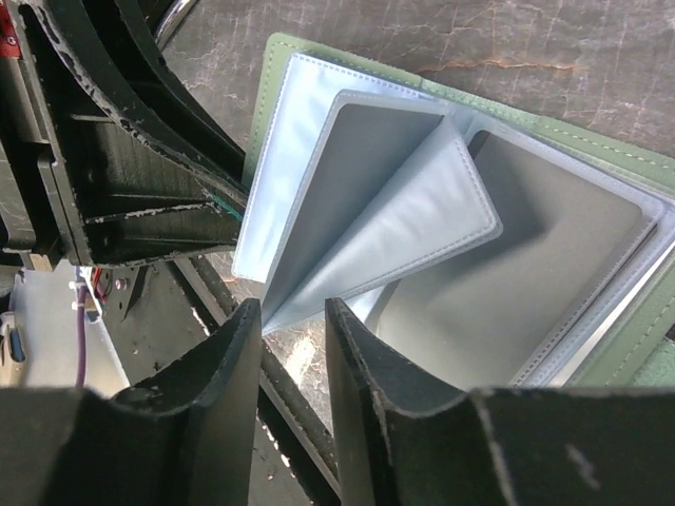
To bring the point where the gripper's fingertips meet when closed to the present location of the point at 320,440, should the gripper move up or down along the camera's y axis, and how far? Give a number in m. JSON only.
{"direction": "down", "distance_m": 0.074}

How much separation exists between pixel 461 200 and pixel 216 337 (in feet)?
0.239

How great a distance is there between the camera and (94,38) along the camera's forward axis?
0.437 feet

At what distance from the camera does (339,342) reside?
104 mm

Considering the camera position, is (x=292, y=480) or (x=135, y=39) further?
(x=292, y=480)

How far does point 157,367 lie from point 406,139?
273 mm

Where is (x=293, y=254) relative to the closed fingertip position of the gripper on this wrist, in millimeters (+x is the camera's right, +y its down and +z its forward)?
(1, -17, -12)

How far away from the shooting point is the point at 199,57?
29.8 cm

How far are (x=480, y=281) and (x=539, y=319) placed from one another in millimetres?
23

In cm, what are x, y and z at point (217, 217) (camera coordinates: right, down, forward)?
(-4.7, -1.4, 17.7)

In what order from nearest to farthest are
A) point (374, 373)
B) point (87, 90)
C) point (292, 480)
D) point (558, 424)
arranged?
point (558, 424) → point (374, 373) → point (87, 90) → point (292, 480)

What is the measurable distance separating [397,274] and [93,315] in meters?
0.387

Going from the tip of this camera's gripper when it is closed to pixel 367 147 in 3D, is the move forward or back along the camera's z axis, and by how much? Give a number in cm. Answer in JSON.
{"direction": "back", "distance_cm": 2.4}

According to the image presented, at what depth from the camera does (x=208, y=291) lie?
11.59 inches

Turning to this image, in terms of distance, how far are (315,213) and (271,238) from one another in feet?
0.092

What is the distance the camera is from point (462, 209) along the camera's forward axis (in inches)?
4.92

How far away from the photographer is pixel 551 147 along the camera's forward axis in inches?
5.83

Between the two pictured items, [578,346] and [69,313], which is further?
[69,313]

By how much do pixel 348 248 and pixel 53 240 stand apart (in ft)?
0.362

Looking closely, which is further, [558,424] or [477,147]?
[477,147]

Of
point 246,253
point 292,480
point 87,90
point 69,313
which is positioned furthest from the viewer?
point 69,313

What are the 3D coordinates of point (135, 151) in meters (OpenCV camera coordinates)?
(-0.071, -0.036, 0.154)

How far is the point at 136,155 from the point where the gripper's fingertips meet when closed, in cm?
7.8

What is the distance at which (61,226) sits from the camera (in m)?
0.156

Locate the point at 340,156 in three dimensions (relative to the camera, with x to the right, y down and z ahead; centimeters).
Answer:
(0.0, -2.6, 12.2)

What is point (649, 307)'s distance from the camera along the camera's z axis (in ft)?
0.429

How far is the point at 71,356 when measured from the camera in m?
0.474
